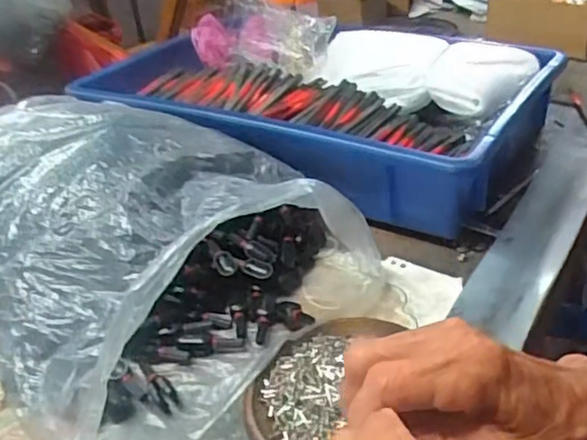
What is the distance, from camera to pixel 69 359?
38.7 centimetres

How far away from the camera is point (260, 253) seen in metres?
0.462

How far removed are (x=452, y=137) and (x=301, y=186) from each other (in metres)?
0.229

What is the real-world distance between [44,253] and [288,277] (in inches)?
6.34

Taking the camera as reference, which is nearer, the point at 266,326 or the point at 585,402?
the point at 585,402

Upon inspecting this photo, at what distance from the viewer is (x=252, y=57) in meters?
0.694

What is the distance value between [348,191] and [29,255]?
0.763ft

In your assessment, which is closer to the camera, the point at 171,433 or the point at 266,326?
the point at 171,433

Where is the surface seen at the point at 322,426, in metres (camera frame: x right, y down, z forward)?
(0.015, 0.106, 0.332)

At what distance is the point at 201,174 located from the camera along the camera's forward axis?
18.71 inches

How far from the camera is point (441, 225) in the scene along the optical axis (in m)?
0.475

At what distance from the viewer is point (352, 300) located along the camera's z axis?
1.462 ft

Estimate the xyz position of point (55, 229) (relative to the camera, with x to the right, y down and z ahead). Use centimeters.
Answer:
(-15.7, 0.6, 43.6)

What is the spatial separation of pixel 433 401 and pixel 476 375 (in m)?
0.020

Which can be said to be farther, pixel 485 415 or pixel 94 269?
pixel 94 269

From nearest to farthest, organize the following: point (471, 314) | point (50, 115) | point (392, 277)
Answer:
point (471, 314), point (392, 277), point (50, 115)

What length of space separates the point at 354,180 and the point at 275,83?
166 mm

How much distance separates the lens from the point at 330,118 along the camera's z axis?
22.19 inches

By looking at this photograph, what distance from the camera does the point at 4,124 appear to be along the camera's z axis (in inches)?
20.40

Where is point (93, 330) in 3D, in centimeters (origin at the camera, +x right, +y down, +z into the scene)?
(-11.9, 6.6, 39.4)

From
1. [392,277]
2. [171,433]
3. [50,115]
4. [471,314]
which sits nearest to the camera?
[171,433]

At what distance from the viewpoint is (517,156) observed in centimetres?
57.0

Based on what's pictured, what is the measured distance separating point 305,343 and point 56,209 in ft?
0.643
